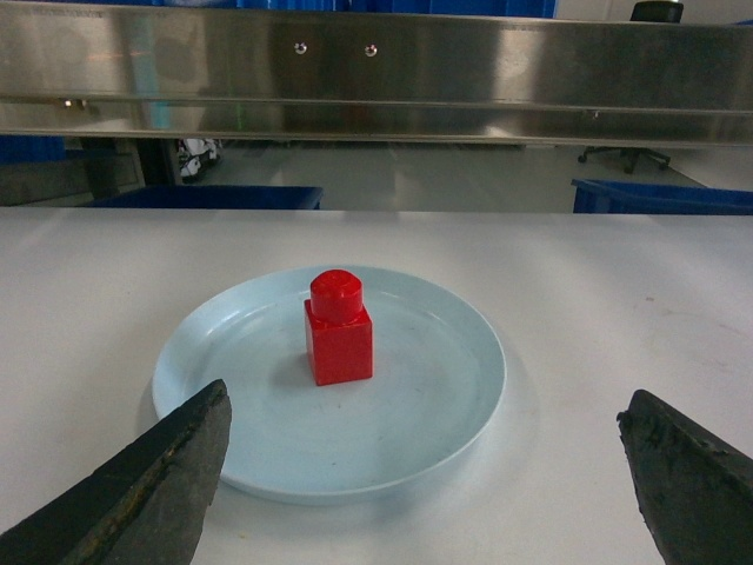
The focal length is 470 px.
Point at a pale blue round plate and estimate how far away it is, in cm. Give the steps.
Location: (448, 401)
Edges: (157, 411), (503, 355)
Size in the image = √((503 - 157)² + (411 - 355)²) = 351 px
Actual size ≈ 18.1 cm
Distance from the camera = focal length · actual size / size in the image = 470 · 18.1 / 351 = 24.2 cm
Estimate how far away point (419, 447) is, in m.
0.229
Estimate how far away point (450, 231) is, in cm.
46.1
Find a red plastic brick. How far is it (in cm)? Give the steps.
Location: (339, 330)
Edges: (333, 269), (344, 382)
Size in the image = √((344 - 333)² + (382 - 269)²) = 114 px
Actual size ≈ 6.3 cm
Distance from the camera = focal length · actual size / size in the image = 470 · 6.3 / 114 = 26.0 cm
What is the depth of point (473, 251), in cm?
42.7
